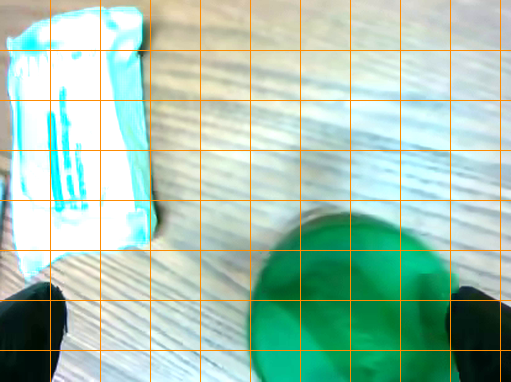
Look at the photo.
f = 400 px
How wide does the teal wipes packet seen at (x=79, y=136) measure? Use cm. roughly 6.4 cm
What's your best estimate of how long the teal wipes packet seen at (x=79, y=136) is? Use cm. roughly 12.1 cm
